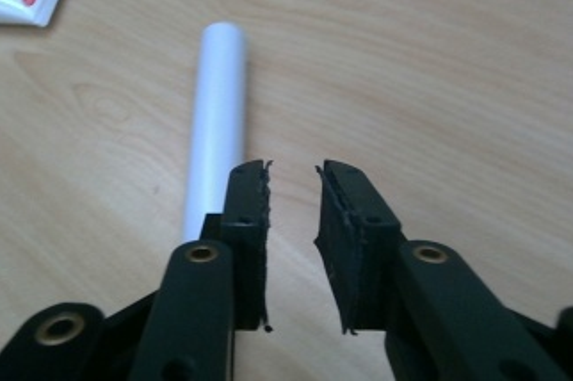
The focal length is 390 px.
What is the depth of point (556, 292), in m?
0.145
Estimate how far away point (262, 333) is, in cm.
14.9
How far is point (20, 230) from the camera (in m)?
0.179
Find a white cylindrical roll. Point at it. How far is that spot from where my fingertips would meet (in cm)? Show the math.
Where the fingertips would meet: at (291, 196), depth ~ 11.2 cm
White cylindrical roll: at (217, 136), depth ~ 17.4 cm
Ahead = object depth - fingertip depth = 17.4 - 11.2 = 6.2 cm
Right of the fingertips ~ -2.8 cm
Down from the fingertips ~ -2.3 cm
Distance = sqrt(ahead**2 + right**2 + down**2) = sqrt(6.2**2 + (-2.8)**2 + (-2.3)**2) = 7.2 cm
